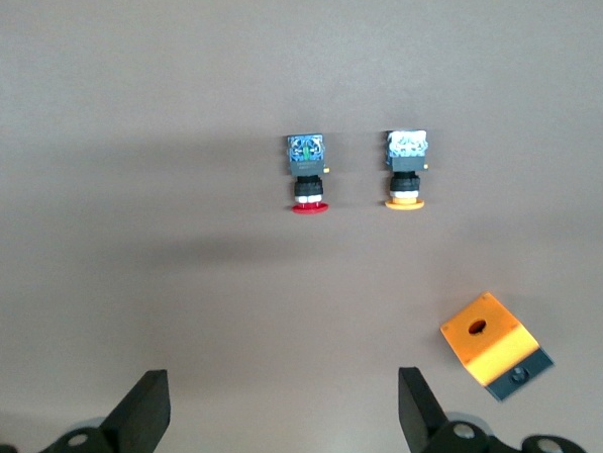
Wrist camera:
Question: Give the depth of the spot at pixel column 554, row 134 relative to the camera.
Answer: The spot at pixel column 554, row 134 lies at roughly 0.391 m from the camera.

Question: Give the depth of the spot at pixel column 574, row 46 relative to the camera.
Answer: The spot at pixel column 574, row 46 lies at roughly 0.366 m from the camera.

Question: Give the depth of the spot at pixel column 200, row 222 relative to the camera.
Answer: The spot at pixel column 200, row 222 lies at roughly 0.416 m from the camera.

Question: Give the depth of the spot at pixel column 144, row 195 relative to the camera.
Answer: The spot at pixel column 144, row 195 lies at roughly 0.406 m from the camera.

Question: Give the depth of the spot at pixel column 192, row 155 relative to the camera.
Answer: The spot at pixel column 192, row 155 lies at roughly 0.395 m from the camera.

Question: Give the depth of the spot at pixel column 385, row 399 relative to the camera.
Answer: The spot at pixel column 385, row 399 lies at roughly 0.487 m from the camera.

